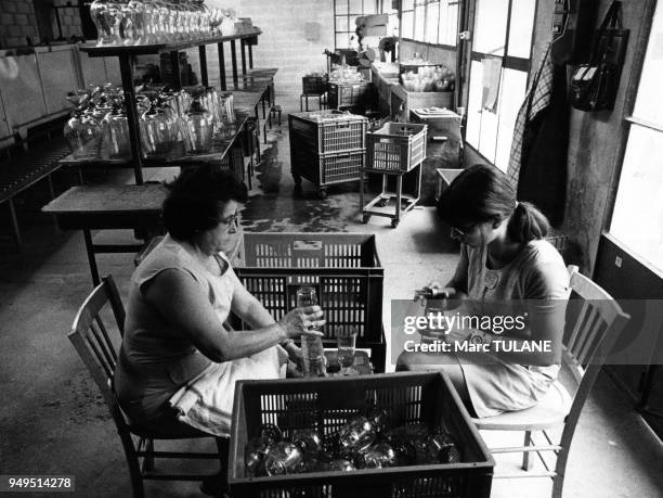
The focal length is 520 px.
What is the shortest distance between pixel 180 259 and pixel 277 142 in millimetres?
8058

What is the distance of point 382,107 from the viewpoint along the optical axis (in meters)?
8.70

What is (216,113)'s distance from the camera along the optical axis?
459cm

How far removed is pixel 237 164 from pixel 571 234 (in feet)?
11.2

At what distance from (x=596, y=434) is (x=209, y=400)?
6.24ft

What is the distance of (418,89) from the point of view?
262 inches

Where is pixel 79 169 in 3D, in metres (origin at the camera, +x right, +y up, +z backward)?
(-2.57, 0.81, -5.32)

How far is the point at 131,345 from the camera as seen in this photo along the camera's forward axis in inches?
69.2

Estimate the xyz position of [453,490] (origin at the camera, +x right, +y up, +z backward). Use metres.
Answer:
(0.26, -0.52, -1.13)

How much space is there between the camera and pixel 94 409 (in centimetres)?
277

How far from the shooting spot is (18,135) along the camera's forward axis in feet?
19.7

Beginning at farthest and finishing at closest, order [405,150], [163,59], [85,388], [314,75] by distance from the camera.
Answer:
[314,75], [163,59], [405,150], [85,388]

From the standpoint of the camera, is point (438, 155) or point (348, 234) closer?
point (348, 234)

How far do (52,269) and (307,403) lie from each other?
387 centimetres

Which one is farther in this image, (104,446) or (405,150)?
(405,150)

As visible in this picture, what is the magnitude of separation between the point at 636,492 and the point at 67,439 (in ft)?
8.55

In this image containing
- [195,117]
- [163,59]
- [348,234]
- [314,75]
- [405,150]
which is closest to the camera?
[348,234]

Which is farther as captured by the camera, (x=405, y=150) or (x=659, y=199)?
(x=405, y=150)

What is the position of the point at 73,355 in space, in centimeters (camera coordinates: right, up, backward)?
(-162, -67, -326)

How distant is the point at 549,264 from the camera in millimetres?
1795

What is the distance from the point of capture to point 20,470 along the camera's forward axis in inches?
93.6

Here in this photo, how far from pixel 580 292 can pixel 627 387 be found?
123 centimetres

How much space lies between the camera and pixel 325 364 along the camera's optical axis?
6.38 ft
